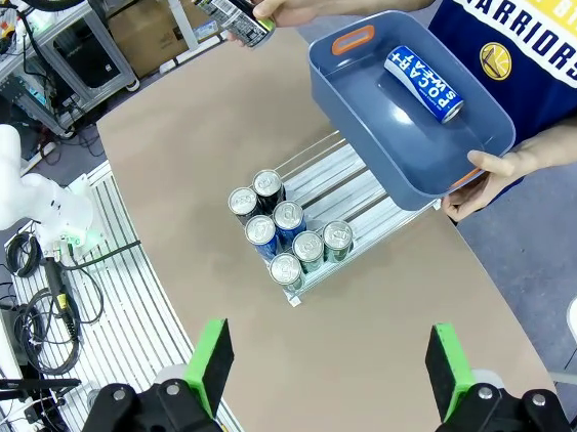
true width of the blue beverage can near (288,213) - 0.046 metres.
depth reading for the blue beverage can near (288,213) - 0.621 metres.
